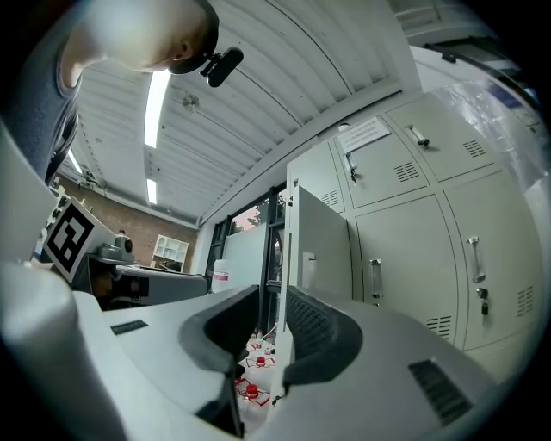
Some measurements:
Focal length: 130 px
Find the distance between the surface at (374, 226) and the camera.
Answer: 332 mm, roughly.
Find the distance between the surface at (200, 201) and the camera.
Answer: 3213 mm, roughly.
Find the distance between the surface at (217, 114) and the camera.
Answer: 1303 mm, roughly.
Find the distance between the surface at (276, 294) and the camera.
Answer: 1559 mm, roughly.
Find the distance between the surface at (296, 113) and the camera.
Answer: 1289 mm, roughly.
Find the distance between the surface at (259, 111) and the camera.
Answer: 1293 mm, roughly.
